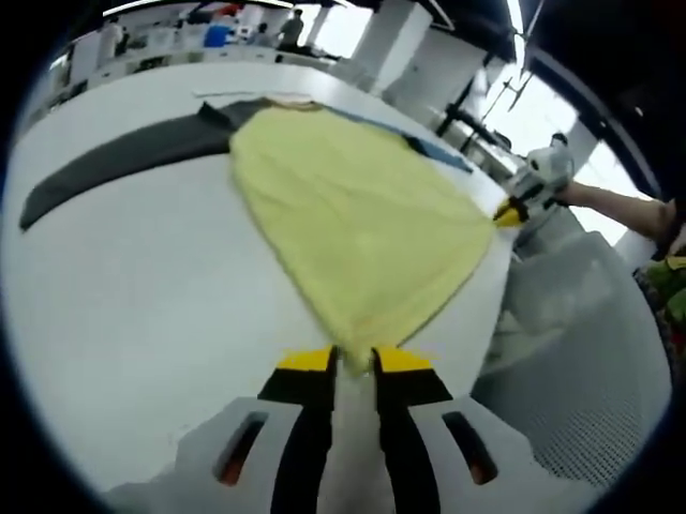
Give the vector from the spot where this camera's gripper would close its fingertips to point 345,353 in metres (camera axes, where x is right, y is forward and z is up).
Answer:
(-0.001, 0.002, -0.010)

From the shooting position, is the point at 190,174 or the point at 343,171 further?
the point at 343,171

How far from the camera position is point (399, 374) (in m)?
0.083

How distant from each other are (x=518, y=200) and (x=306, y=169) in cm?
37.6

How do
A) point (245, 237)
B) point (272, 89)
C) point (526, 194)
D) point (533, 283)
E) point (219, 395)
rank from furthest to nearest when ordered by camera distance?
1. point (272, 89)
2. point (526, 194)
3. point (533, 283)
4. point (245, 237)
5. point (219, 395)

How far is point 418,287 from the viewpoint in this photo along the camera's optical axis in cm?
18.4

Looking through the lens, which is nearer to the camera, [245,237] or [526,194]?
[245,237]

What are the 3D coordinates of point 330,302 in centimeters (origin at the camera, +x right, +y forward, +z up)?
(-1.4, 14.4, -3.2)

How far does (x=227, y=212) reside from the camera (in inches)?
6.16

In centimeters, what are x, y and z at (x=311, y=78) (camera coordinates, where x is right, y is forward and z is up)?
(-15.4, 67.0, 66.2)

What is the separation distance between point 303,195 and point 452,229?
0.192 metres

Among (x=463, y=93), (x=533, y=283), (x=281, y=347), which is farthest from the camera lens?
(x=463, y=93)

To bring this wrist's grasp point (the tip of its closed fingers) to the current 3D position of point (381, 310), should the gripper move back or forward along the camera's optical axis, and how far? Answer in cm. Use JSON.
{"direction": "forward", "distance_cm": 3.1}

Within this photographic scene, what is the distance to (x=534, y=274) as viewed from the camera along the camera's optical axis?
25.8 cm

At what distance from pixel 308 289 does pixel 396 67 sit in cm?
465.3

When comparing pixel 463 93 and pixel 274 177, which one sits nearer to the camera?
pixel 274 177

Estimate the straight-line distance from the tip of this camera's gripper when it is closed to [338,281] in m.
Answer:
0.046

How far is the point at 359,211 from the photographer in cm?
21.7

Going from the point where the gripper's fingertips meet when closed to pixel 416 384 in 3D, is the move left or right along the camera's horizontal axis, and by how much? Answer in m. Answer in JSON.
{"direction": "right", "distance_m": 0.027}

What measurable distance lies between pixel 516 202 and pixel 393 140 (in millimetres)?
268

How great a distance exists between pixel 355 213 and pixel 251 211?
0.095m

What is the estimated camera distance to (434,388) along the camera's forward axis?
0.234ft

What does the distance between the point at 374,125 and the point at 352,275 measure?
382mm

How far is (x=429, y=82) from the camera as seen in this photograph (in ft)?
11.088

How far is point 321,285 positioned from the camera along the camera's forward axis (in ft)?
0.491

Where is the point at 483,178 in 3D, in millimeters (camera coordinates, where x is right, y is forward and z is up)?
(420, 609, 237)

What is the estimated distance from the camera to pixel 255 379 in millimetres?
97
